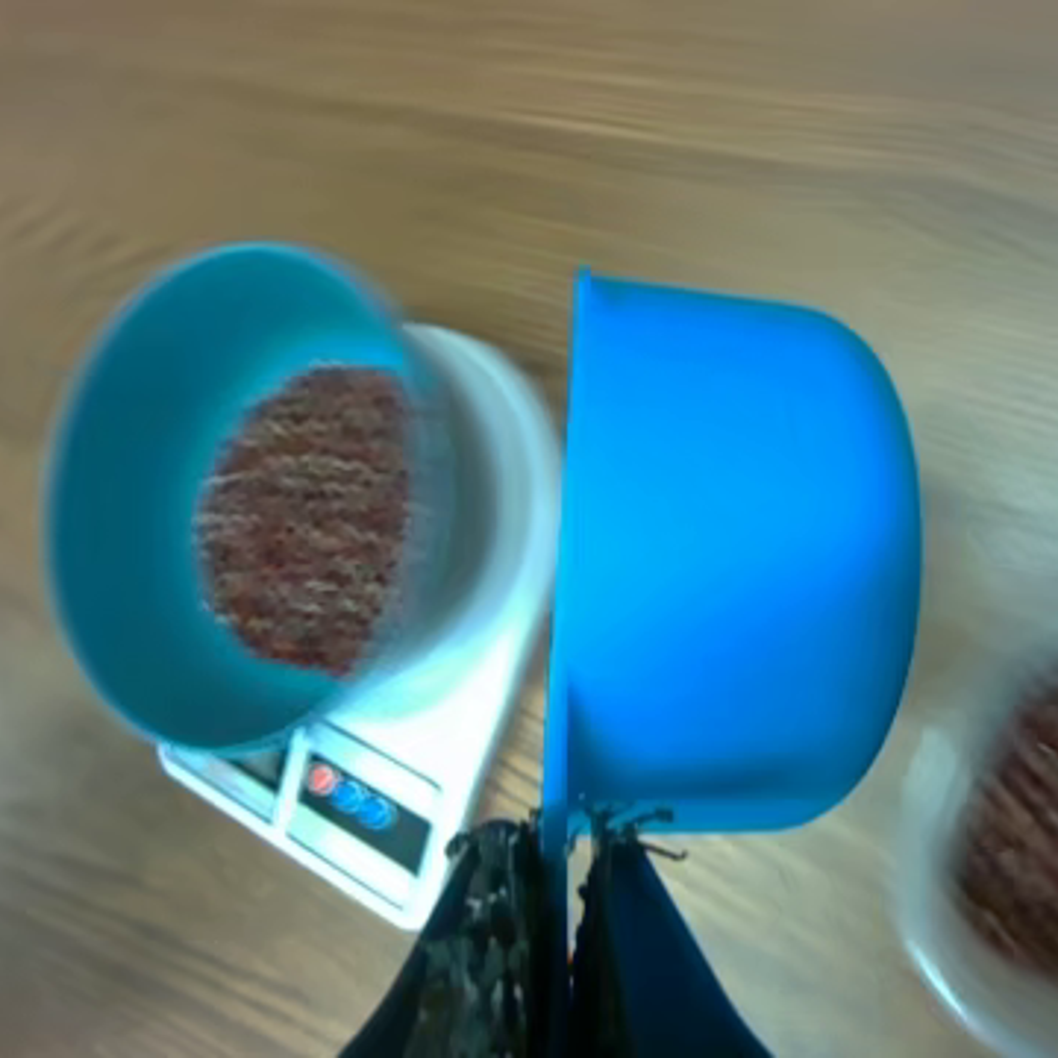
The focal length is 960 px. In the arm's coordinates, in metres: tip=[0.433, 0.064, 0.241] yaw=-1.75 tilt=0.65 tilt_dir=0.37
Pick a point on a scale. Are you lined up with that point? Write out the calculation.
Scale: at (360, 797)
Going straight down, the gripper lands at: (855, 704)
Gap right in the picture: about -0.187 m
Gap up in the picture: about -0.042 m
Picture right, in the arm's axes = (cos(yaw), sin(yaw)) = (cos(-1.75), sin(-1.75)) = (-0.178, -0.984)
Picture up, in the arm's axes = (-sin(yaw), cos(yaw)) = (0.984, -0.178)
Move = gap right * picture right + gap up * picture up = -0.187 * (-0.178, -0.984) + (-0.042) * (0.984, -0.178) = (-0.008, 0.191) m
New position = tip + move = (0.433, 0.064) + (-0.008, 0.191) = (0.425, 0.255) m
Length of the move = sqrt((-0.008)^2 + 0.191^2) = 0.191 m
Lined up (within 0.02 m)? 0.191 >= 0.02, so no
